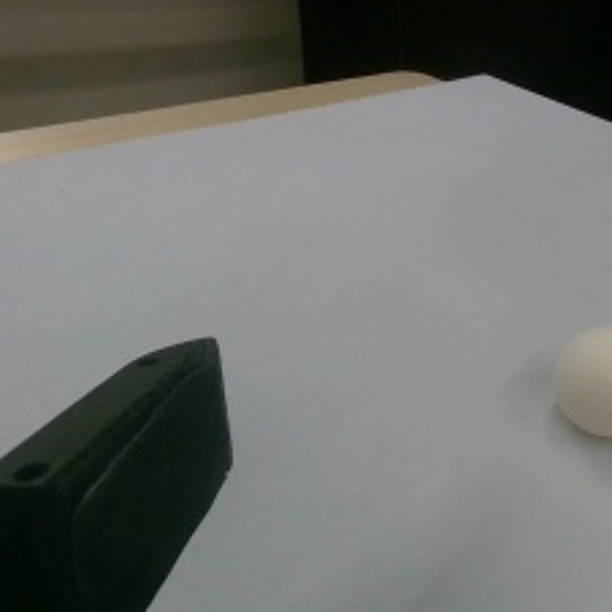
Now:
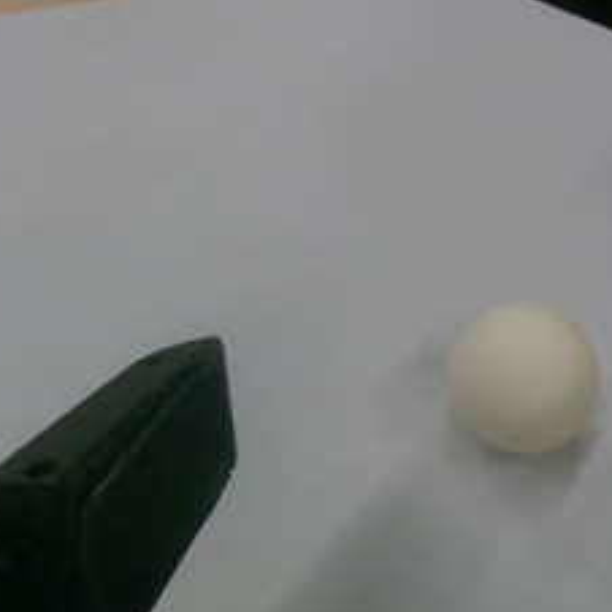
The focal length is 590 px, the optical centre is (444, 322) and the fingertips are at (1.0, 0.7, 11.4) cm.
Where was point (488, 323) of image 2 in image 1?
[584, 337]
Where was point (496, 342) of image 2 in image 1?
[591, 350]
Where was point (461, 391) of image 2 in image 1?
[563, 387]
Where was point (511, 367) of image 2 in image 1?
[604, 365]
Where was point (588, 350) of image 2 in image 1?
out of view
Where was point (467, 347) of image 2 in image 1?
[567, 355]
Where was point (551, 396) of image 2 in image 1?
out of view
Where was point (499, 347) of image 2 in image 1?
[593, 354]
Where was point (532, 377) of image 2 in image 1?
out of view
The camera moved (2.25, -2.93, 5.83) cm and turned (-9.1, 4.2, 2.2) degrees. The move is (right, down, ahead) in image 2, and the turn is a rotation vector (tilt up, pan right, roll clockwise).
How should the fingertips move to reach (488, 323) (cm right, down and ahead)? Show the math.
Match in image 1: (584, 337)
Lens distortion: small
With the camera's turn undone = (584, 337) rotated by (9.1, -4.2, -2.2) degrees = (539, 239)
Parallax in y = 239 - 323 = -84 px
Pixels from centre = 239 - 322 = -83 px
Depth = (focal length × move down - pixels from centre × move ahead) / parallax = (590 × (-2.93) - (-83) × 5.83) / (-84) = (-1728.7 - (-483.89)) / (-84) = -1244.81 / (-84) = 14.8 cm
Right of the camera = (x - centre x) × depth / focal length = (488 - 444) × 14.8 / 590 = 1.1 cm
Down from the camera = (y - centre y) × depth / focal length = (323 - 322) × 14.8 / 590 = 0.0 cm
From the fingertips = (right, down, depth) - fingertips = (1.1, 0.0, 14.8) - (1.0, 0.7, 11.4) = (0.1, -0.7, 3.4) cm
Would the fingertips close on that exact spot? no
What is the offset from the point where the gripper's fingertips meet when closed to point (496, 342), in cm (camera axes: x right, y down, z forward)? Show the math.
Match in image 1: (591, 350)
Lens distortion: small
With the camera's turn undone = (591, 350) rotated by (9.1, -4.2, -2.2) degrees = (546, 251)
Parallax in y = 251 - 342 = -91 px
Pixels from centre = 251 - 322 = -71 px
Depth = (focal length × move down - pixels from centre × move ahead) / parallax = (590 × (-2.93) - (-71) × 5.83) / (-91) = (-1728.7 - (-413.93)) / (-91) = -1314.77 / (-91) = 14.4 cm
Right of the camera = (x - centre x) × depth / focal length = (496 - 444) × 14.4 / 590 = 1.3 cm
Down from the camera = (y - centre y) × depth / focal length = (342 - 322) × 14.4 / 590 = 0.5 cm
From the fingertips = (right, down, depth) - fingertips = (1.3, 0.5, 14.4) - (1.0, 0.7, 11.4) = (0.3, -0.2, 3.0) cm
Would the fingertips close on that exact spot? no
